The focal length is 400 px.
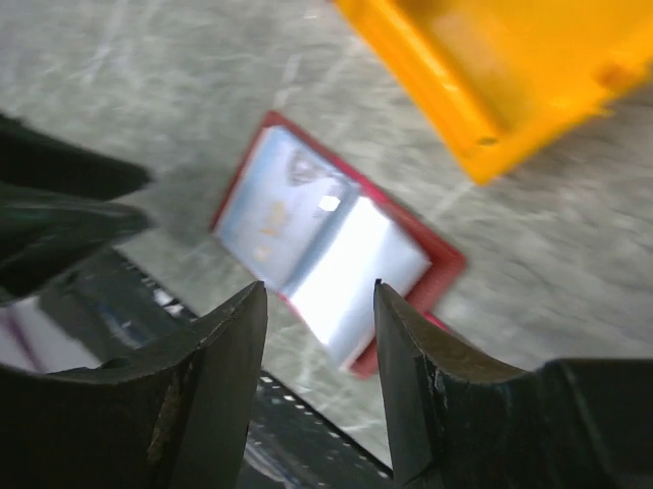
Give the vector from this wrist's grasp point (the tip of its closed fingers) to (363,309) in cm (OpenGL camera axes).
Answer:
(2.3, -2.2, -9.3)

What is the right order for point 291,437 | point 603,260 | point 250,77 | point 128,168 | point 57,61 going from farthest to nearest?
point 57,61, point 291,437, point 250,77, point 128,168, point 603,260

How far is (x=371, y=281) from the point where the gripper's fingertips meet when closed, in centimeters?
9.3

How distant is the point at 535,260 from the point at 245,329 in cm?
16.3

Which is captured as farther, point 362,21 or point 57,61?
point 57,61

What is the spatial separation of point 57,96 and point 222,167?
0.680ft

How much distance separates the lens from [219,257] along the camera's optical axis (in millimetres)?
308

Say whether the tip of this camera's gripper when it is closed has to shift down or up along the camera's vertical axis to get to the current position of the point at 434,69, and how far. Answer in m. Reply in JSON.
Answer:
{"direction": "up", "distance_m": 0.096}

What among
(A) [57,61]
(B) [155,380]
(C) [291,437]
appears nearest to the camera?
(B) [155,380]

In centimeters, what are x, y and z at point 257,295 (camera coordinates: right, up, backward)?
(-2.5, -1.7, -13.0)

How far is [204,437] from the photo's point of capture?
0.08 m

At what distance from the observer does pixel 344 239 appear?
9.56 inches

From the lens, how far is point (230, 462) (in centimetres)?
9.9

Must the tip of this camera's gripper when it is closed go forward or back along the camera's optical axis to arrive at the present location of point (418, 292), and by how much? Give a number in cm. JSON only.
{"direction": "forward", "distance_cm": 8.7}

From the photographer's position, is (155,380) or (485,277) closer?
(155,380)

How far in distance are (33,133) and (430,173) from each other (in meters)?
0.22

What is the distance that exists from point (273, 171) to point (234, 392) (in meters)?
0.18

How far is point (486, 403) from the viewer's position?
4.5 centimetres

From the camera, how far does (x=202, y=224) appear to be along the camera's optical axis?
31.0cm

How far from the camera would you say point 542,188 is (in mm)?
202

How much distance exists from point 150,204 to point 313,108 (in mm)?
171

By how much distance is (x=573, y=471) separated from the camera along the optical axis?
1.22 inches

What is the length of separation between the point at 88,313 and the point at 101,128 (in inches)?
7.06

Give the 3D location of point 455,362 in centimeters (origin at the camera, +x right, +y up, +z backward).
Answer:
(2.3, -2.3, -7.7)

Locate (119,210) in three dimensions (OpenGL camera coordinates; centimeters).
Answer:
(-11.5, 1.7, -21.5)

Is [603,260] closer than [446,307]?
Yes

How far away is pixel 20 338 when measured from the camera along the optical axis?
18.15 inches
